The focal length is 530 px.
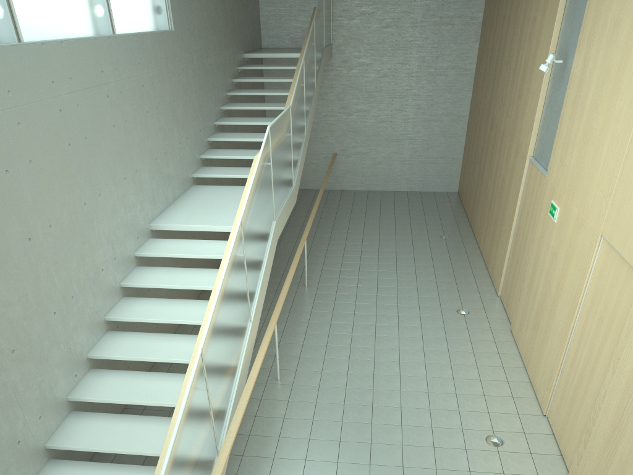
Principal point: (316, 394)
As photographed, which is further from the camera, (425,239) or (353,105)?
(353,105)

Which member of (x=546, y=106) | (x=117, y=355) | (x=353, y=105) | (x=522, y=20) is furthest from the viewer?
(x=353, y=105)

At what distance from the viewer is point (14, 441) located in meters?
4.14

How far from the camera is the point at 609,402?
4.25 meters

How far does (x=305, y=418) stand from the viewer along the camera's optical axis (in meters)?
5.82

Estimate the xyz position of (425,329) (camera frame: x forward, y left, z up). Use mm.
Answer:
(7396, -1537, 912)

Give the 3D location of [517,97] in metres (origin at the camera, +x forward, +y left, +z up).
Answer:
(7.74, -2.96, 4.38)

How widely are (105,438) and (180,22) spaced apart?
19.1ft

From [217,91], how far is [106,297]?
519 cm

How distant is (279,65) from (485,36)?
4209mm

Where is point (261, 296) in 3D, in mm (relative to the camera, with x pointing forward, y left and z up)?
(5638, 587, 1054)

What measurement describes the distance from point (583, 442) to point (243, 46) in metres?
9.76

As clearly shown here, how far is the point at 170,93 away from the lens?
6.78 m

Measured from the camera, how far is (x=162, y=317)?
5400mm

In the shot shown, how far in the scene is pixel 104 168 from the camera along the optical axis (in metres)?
5.27

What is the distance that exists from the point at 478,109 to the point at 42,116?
928 centimetres

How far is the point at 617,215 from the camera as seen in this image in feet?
14.1

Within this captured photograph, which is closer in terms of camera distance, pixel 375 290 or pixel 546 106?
pixel 546 106

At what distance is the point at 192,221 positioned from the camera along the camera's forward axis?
642 cm

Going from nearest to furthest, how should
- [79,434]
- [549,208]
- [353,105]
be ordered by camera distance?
[79,434]
[549,208]
[353,105]

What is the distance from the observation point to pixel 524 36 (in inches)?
296

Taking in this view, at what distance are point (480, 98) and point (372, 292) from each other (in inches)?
216

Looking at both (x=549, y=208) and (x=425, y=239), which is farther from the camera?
(x=425, y=239)
